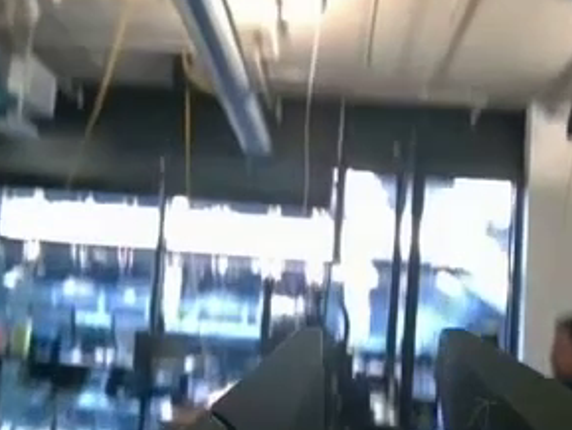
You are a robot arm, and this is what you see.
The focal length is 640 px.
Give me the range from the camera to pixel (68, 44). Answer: 4.40 meters
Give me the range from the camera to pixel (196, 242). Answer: 4.68 meters
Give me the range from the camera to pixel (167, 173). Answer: 4.82 meters
